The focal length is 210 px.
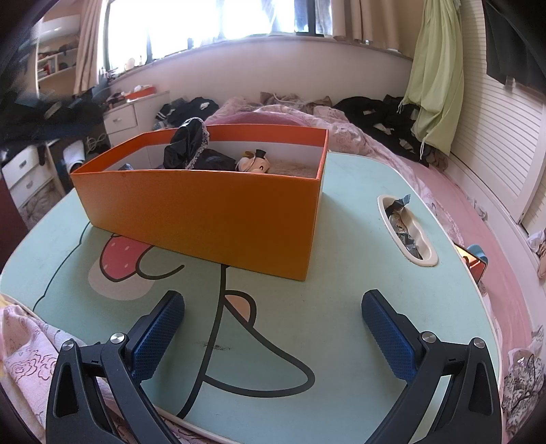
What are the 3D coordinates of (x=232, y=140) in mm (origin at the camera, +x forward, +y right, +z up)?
(204, -42, 96)

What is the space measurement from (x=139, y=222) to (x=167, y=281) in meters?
0.051

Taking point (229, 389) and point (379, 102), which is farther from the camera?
point (379, 102)

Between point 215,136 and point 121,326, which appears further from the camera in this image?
point 215,136

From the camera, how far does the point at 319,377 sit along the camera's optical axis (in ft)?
0.270

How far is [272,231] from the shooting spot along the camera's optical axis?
4.16 inches

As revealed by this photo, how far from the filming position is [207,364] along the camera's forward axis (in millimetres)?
87

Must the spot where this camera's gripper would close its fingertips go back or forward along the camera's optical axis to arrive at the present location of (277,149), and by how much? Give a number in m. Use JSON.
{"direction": "forward", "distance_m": 0.068}

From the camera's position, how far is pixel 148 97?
1.091 m

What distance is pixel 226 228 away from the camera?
0.113 meters

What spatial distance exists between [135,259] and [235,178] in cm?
11.8

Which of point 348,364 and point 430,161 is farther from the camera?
point 430,161

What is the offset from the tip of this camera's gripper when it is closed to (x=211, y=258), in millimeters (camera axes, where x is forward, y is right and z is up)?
(8, -42, 18)

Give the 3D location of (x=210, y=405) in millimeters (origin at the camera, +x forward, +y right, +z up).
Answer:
(70, -29, -81)

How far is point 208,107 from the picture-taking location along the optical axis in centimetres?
117.2

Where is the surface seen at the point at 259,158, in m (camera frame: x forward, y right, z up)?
(0.187, -0.013, 0.067)

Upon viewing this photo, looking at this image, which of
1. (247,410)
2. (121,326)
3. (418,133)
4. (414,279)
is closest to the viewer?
(247,410)

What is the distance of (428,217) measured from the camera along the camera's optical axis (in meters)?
0.179

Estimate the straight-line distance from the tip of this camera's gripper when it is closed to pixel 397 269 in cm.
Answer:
9.0

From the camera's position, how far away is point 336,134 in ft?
2.037

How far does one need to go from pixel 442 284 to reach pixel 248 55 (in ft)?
5.113

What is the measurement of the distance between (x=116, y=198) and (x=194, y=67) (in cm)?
160.5

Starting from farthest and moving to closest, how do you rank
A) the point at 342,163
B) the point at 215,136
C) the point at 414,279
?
the point at 342,163 → the point at 215,136 → the point at 414,279

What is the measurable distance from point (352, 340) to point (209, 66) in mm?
1672

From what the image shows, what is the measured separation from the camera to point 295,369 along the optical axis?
0.086 metres

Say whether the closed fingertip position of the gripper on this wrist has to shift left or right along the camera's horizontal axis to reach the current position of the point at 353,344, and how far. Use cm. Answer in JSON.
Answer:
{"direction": "right", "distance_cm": 4.2}
